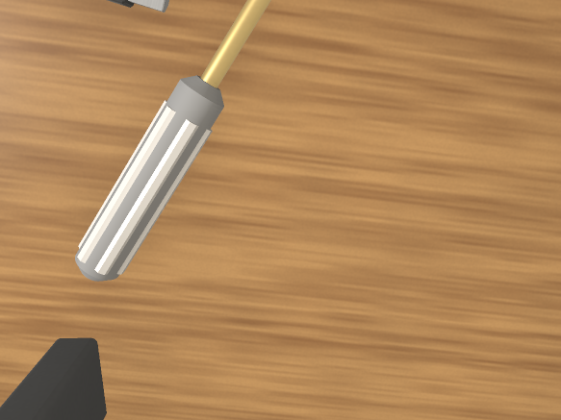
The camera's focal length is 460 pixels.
Prompt: How far does the screwdriver at pixel column 168, row 147 sit from the gripper fingertips? Use meters. Digits only.
Response: 0.07

Prompt: For the next grasp on the surface at column 538, row 274, shift left or shift right?
Response: right

Prompt: Given the gripper's current pointing direction, how far ahead of the fingertips is the surface at column 538, row 274? Use meters. Digits only.
Response: 0.04

